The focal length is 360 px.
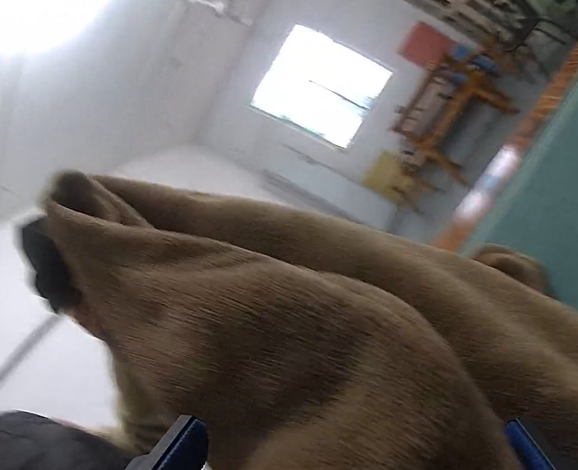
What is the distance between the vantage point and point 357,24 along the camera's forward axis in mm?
3597

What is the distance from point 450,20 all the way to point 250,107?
2459mm

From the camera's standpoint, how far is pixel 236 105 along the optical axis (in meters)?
4.132

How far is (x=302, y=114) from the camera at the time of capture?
159.74 inches

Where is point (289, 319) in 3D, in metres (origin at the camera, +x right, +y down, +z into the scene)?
(0.000, 0.028, 0.116)

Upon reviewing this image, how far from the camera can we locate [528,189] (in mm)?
394

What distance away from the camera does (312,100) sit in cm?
398.6

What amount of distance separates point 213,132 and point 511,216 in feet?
13.959

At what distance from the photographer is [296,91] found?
13.083 feet

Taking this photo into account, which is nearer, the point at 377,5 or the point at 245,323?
the point at 245,323

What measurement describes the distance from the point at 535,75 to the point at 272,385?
3.195 meters

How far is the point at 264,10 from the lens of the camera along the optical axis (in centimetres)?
371.0

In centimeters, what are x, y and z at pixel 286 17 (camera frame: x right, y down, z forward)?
(-15.3, -261.5, 369.9)

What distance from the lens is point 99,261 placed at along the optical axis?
5.99 inches

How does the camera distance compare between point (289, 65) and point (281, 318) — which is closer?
point (281, 318)

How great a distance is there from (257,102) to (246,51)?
0.684m

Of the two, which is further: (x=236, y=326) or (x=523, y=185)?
(x=523, y=185)

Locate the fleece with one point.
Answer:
(347, 341)
